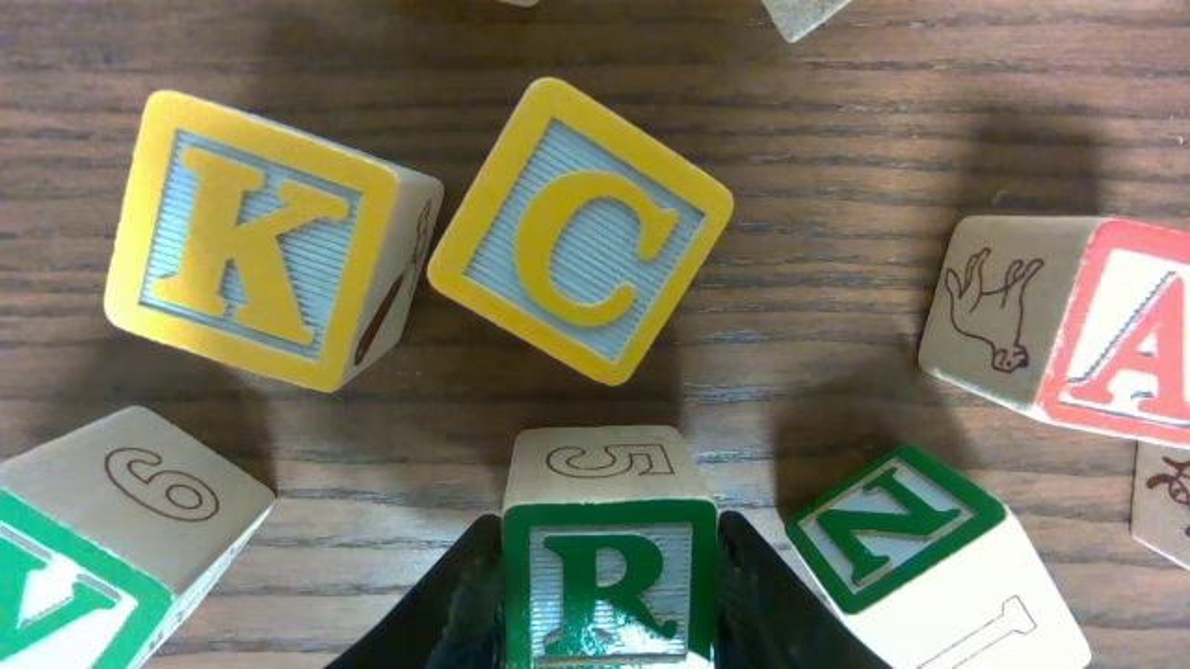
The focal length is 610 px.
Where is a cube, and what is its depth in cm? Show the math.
Pixel: (588, 223)
Edges: (518, 334), (641, 133)
Size in pixels = sqrt((641 - 518)^2 + (334 - 133)^2) = 236 px
Physical size ≈ 2.9 cm
Depth = focal length * physical size / size in pixels = 610 * 2.9 / 236 = 7.5 cm
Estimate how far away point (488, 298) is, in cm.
7.6
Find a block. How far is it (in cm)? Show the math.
Pixel: (274, 233)
Edges: (227, 363), (302, 132)
Size in pixels = sqrt((302 - 227)^2 + (363 - 132)^2) = 243 px
Physical size ≈ 3.0 cm
Depth = focal length * physical size / size in pixels = 610 * 3.0 / 243 = 7.5 cm
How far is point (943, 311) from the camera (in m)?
0.107
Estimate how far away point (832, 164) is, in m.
0.106
